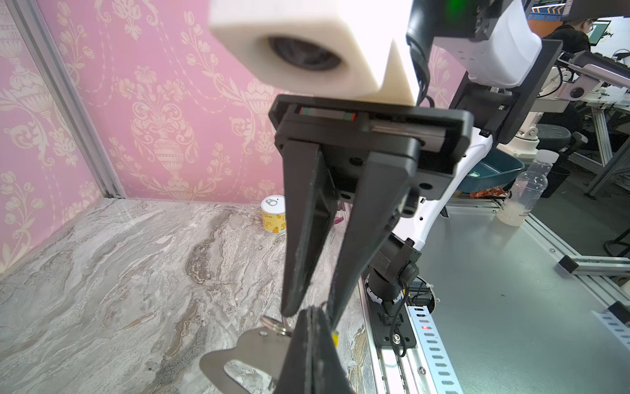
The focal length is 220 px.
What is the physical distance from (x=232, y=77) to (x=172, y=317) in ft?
1.632

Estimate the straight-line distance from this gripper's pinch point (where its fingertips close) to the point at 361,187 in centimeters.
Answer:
5.8

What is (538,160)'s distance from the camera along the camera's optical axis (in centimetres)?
56.7

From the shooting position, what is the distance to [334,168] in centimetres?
12.6

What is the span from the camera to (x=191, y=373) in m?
0.332

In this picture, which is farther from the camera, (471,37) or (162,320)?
(162,320)

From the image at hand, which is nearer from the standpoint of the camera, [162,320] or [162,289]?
[162,320]

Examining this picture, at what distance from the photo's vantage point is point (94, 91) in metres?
0.557

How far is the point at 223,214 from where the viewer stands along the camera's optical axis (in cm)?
61.7

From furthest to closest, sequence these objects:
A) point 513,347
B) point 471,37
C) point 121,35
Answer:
point 121,35, point 513,347, point 471,37

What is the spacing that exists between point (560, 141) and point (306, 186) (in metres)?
1.640

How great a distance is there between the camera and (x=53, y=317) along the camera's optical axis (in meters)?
0.383

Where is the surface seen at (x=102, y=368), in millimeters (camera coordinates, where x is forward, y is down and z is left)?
(331, 245, 314)

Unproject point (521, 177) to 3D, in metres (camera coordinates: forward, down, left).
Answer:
(0.610, -0.042, -0.578)

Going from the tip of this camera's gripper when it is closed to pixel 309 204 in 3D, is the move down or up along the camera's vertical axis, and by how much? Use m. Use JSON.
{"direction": "up", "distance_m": 0.046}

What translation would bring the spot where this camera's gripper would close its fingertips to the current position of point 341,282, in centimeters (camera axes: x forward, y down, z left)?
(0.5, -1.4, -1.4)

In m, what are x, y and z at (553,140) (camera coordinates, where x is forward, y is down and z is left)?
(1.124, -0.253, -1.229)

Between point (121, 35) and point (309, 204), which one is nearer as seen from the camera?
point (309, 204)

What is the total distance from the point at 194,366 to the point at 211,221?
1.055ft

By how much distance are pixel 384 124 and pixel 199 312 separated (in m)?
0.448

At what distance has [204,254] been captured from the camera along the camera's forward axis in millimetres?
507

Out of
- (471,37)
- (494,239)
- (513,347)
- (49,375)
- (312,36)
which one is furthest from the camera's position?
(494,239)

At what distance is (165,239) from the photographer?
0.536 meters

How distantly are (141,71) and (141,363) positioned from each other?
57.6 cm

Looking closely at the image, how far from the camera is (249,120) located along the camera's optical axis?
599 mm

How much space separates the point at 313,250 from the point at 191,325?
14.93 inches

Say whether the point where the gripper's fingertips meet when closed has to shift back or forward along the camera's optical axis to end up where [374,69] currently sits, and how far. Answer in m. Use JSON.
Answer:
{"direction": "back", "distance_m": 0.030}
